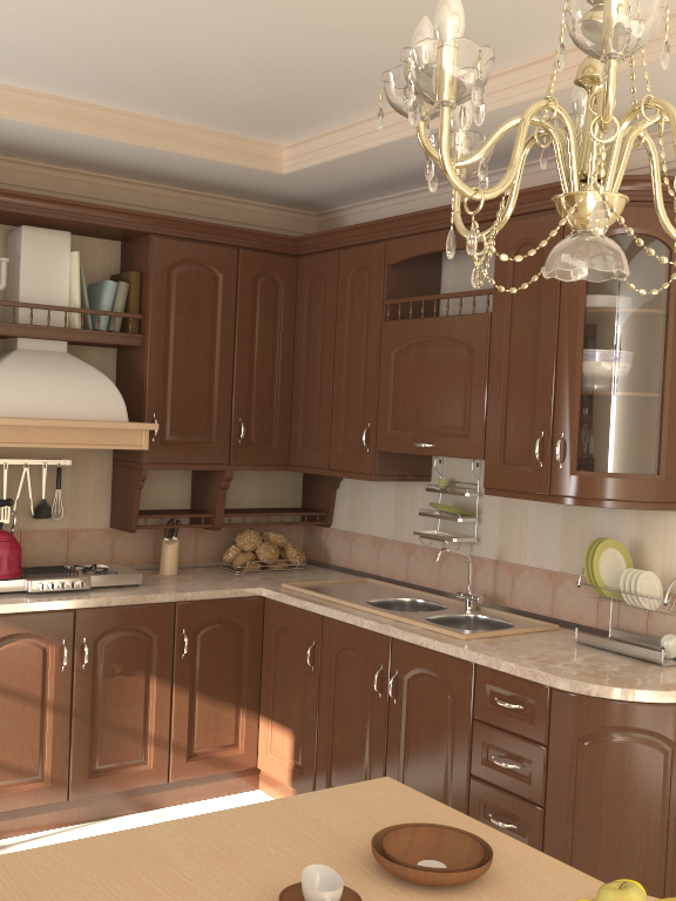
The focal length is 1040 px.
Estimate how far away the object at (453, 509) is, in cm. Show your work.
Edges: (429, 504), (472, 514)
True size ≈ 17.4 cm
Apparent size = √((472 − 429)² + (514 − 504)²) = 44 px
Depth = focal length × true size / apparent size = 1040 × 17.4 / 44 = 411.3 cm
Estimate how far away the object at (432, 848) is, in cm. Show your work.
Edges: (382, 841), (483, 852)
True size ≈ 17.1 cm
Apparent size = √((483 − 382)² + (852 − 841)²) = 102 px
Depth = focal length × true size / apparent size = 1040 × 17.1 / 102 = 174.4 cm
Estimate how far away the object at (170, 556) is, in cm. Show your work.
Edges: (170, 538), (168, 576)
True size ≈ 16.1 cm
Apparent size = √((170 − 168)² + (576 − 538)²) = 38 px
Depth = focal length × true size / apparent size = 1040 × 16.1 / 38 = 440.6 cm
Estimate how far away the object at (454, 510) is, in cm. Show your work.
Edges: (429, 503), (474, 515)
True size ≈ 18.0 cm
Apparent size = √((474 − 429)² + (515 − 503)²) = 47 px
Depth = focal length × true size / apparent size = 1040 × 18.0 / 47 = 398.3 cm
